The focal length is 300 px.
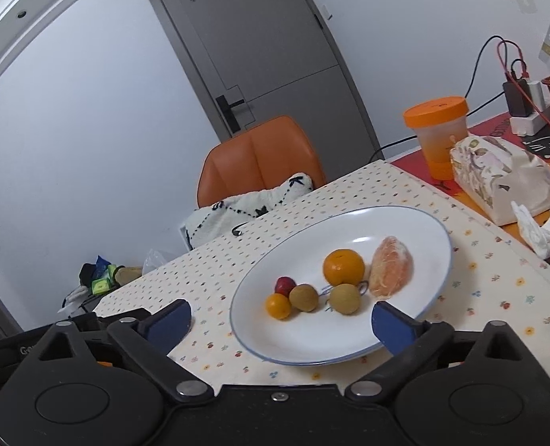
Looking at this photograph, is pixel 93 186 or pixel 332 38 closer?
pixel 332 38

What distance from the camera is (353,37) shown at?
4.197 feet

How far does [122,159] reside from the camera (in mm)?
1659

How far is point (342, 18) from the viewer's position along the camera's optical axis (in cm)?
124.7

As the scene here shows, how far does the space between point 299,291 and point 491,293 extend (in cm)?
16.6

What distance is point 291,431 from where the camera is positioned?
4.4 centimetres

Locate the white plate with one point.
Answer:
(411,224)

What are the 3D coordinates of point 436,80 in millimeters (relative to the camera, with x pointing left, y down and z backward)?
(-586, -525, -877)

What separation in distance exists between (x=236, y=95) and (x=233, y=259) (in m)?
1.386

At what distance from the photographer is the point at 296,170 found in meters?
0.917

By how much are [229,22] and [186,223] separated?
4.115ft

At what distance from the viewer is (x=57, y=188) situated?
166.0 cm

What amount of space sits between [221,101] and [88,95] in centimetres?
89.8

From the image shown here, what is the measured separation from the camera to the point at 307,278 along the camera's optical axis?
31.0 centimetres

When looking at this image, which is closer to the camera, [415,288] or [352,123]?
[415,288]

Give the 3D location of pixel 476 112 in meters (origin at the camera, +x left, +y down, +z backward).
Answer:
(-0.650, -0.368, -0.754)

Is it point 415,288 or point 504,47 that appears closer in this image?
point 415,288

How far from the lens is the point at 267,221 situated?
0.549 meters
